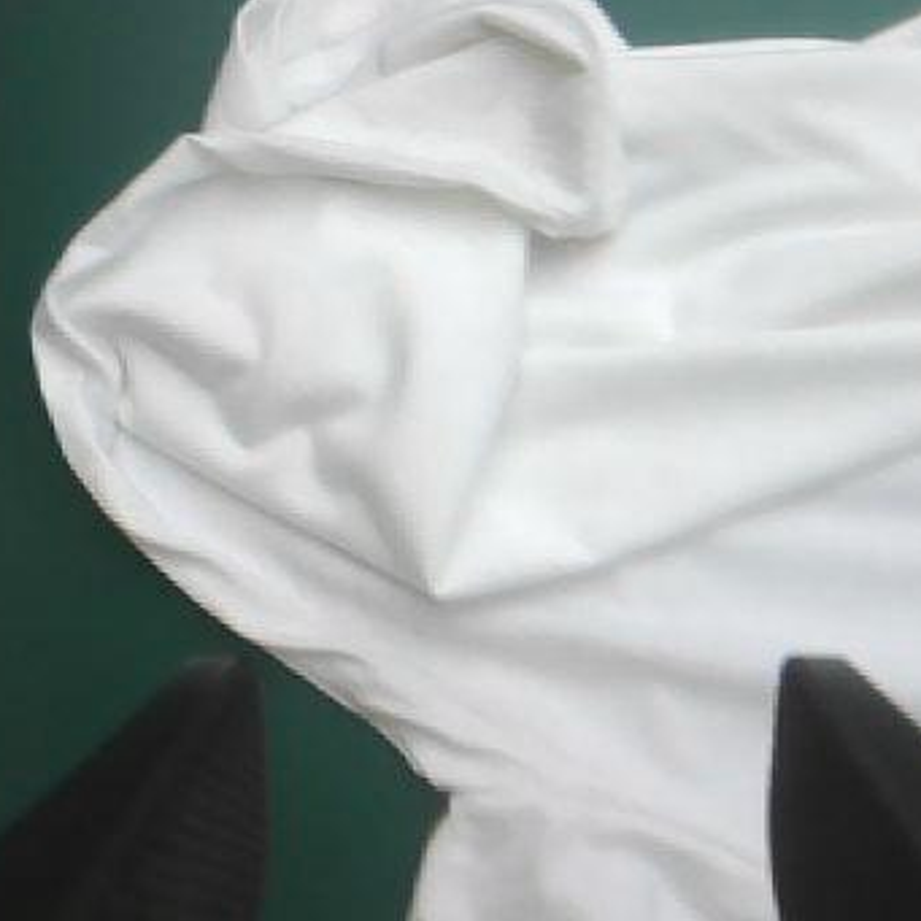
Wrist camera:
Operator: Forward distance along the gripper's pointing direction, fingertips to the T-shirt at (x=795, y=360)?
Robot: about 9.9 in
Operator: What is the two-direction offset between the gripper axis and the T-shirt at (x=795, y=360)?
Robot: 3.1 in right; 2.0 in down
